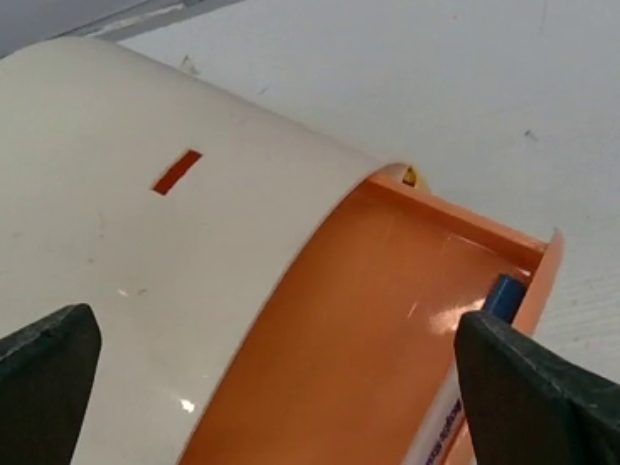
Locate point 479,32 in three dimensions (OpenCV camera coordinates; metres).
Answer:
(0.119, -0.141, 0.472)

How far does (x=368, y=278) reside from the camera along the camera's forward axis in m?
0.271

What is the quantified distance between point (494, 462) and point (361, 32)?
41.8cm

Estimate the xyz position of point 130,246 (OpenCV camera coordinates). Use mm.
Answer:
(-60, 5, 221)

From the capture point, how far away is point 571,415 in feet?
0.289

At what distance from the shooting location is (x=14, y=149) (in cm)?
24.5

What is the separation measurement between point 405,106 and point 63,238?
0.992 ft

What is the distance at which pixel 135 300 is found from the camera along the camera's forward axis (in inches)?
8.41

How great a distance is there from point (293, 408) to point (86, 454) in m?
0.085

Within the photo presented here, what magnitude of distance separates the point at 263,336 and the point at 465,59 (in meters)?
0.287

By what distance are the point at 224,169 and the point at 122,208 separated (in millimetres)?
38

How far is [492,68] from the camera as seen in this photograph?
0.464 m

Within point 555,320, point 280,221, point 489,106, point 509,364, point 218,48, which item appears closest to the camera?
point 509,364

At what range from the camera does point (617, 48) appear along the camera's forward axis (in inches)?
17.57

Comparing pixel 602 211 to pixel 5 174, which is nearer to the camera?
pixel 5 174

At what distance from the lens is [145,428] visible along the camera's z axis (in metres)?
0.203

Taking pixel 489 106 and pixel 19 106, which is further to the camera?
pixel 489 106

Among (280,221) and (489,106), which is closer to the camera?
(280,221)

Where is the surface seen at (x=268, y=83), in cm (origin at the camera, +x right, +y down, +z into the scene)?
(-3.1, -11.2, 50.2)

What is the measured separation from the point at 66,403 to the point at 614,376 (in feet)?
1.185

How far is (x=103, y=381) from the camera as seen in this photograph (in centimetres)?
21.0

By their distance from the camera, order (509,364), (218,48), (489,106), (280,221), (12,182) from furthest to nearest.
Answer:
(218,48) → (489,106) → (12,182) → (280,221) → (509,364)

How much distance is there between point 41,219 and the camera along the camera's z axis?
0.232 meters
